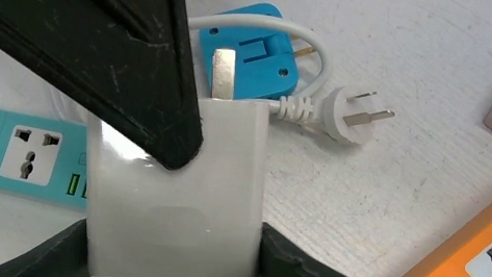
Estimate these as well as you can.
Query: In the direction the gripper is pointing, how far off is the orange power strip at <470, 276> in cm? Answer in JSON.
Result: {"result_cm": 1.1}
Query: Which way is the orange power strip at <470, 276> from the fingertips, left or right, and how far in cm? Answer in JSON. Use signs: + is right.
Result: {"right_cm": 14.6}
Query: What is the distance that the fingertips are from the white charger block at <187, 222> in cm? Answer in JSON.
Result: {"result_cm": 2.8}
